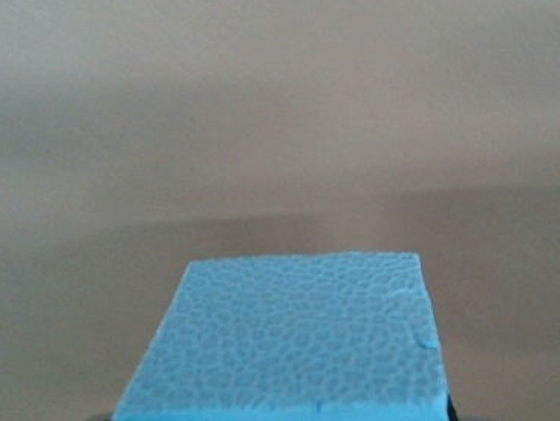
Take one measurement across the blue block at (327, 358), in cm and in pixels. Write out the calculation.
Actual span ≈ 5.7 cm
Edges: (141, 363), (440, 356)
Apparent span = √((440 − 141)² + (363 − 356)²) = 299 px
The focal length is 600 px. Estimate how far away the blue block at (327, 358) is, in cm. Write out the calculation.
Depth = focal length × actual span / apparent span = 600 × 5.7 / 299 = 11.4 cm
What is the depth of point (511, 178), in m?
0.221
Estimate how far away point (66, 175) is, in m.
0.225
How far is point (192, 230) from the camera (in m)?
0.230
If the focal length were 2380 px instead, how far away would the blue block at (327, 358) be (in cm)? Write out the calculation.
Depth = focal length × actual span / apparent span = 2380 × 5.7 / 299 = 45.4 cm
